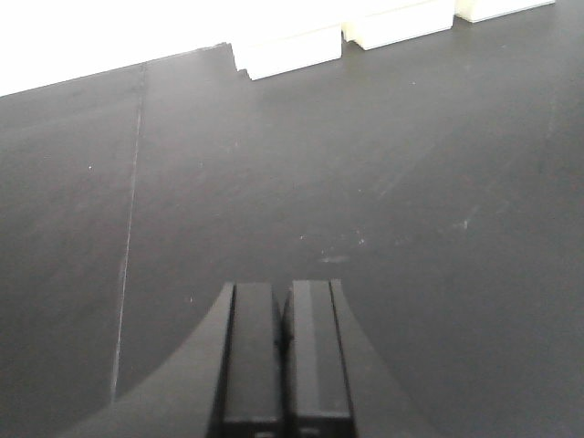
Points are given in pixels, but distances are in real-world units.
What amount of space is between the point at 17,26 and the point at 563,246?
2.534ft

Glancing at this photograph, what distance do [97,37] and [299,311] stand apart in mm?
759

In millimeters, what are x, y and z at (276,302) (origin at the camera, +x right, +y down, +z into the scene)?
(-1, 26, 114)

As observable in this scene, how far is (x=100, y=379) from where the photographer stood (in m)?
0.270

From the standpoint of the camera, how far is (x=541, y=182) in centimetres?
33.8

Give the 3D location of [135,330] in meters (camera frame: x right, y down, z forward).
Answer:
(-0.095, 0.086, 0.295)

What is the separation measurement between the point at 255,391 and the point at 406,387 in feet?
0.593

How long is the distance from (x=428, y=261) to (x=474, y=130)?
17.2 cm

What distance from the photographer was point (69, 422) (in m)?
0.250

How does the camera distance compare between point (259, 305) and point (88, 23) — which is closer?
point (259, 305)

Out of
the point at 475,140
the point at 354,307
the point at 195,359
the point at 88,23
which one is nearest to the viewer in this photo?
the point at 195,359

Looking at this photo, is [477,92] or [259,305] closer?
[259,305]

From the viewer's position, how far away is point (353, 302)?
0.281 meters

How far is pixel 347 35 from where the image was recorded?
647 millimetres

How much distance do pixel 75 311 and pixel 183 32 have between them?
57.2cm

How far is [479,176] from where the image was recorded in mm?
357

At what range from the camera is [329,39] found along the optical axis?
592 millimetres

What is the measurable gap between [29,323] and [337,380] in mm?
307

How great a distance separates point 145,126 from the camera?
21.72 inches

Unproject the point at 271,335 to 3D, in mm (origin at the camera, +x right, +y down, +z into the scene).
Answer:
(-2, 28, 93)

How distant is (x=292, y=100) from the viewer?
1.746 feet

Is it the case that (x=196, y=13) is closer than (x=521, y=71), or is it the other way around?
(x=521, y=71)

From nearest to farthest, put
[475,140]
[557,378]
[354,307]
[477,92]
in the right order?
[557,378] < [354,307] < [475,140] < [477,92]
